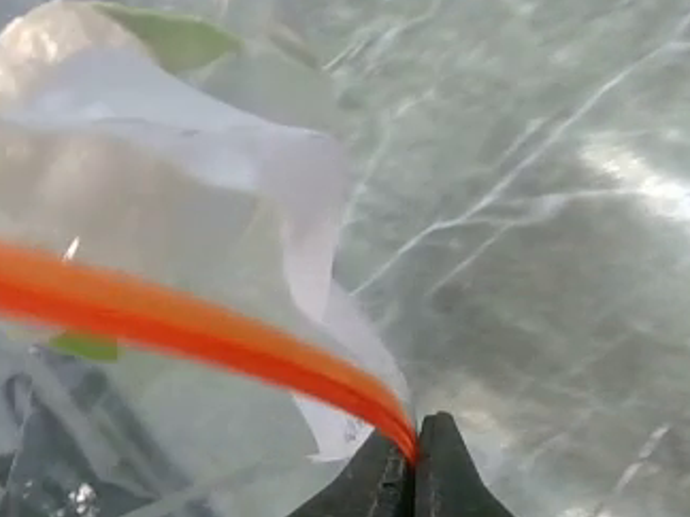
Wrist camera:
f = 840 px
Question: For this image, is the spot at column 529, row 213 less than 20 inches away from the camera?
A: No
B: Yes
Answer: B

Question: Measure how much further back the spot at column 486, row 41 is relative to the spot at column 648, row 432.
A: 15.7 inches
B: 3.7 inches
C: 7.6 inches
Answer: B

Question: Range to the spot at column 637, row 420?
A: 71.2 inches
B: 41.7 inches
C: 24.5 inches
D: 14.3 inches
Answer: D

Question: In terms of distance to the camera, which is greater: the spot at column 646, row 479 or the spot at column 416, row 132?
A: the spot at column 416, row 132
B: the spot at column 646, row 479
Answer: A

